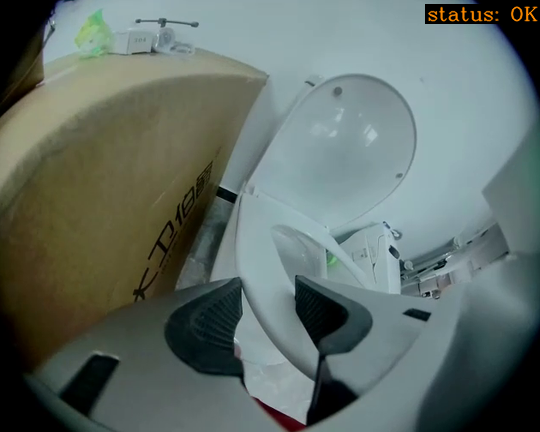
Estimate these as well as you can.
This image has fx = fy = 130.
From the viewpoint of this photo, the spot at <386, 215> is 71.1 centimeters away.
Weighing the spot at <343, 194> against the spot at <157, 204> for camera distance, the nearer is the spot at <157, 204>.
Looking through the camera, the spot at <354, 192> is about 32.2 centimeters away.
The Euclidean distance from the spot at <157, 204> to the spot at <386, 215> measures 109.4 centimeters.
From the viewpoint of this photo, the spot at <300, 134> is 22.9 centimeters away.
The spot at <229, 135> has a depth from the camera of 31.9 centimeters.
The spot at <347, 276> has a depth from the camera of 73.1 centimeters.
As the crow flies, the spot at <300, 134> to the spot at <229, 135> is 20.5 centimeters.
